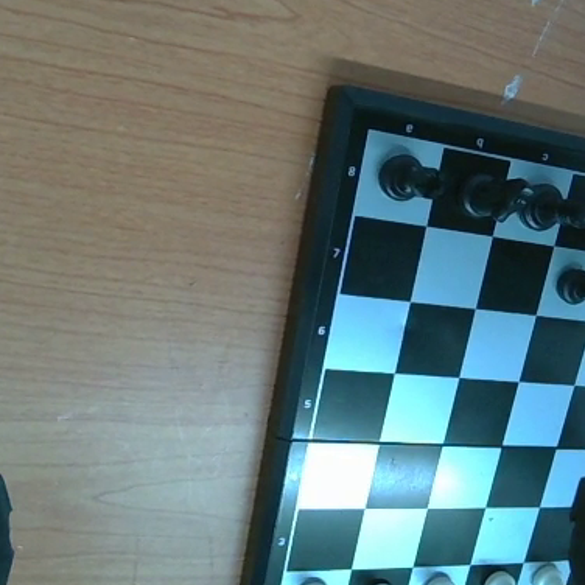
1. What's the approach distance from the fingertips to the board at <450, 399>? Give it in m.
about 0.153 metres
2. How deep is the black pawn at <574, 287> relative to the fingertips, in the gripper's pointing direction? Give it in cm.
about 16.9 centimetres
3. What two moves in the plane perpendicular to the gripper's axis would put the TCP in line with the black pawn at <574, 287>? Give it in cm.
right 12.3 centimetres and down 3.6 centimetres
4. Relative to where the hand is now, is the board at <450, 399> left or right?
right
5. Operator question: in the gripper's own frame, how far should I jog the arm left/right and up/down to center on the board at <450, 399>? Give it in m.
right 0.071 metres and down 0.084 metres
